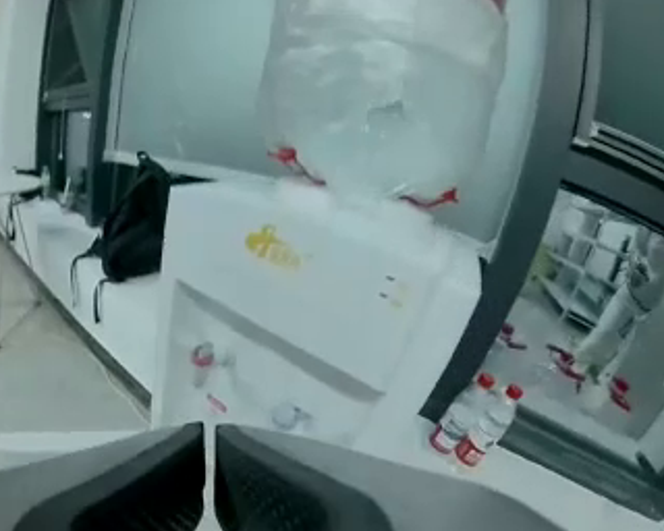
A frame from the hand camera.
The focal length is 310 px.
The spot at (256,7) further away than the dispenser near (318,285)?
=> Yes.
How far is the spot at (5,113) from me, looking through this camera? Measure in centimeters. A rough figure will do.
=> 127 centimeters.
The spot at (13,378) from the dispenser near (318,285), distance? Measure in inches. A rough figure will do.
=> 53 inches.
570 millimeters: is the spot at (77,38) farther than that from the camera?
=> Yes.
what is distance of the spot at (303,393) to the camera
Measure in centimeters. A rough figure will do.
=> 32 centimeters.
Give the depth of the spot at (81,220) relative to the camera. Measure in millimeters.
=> 1416 millimeters.
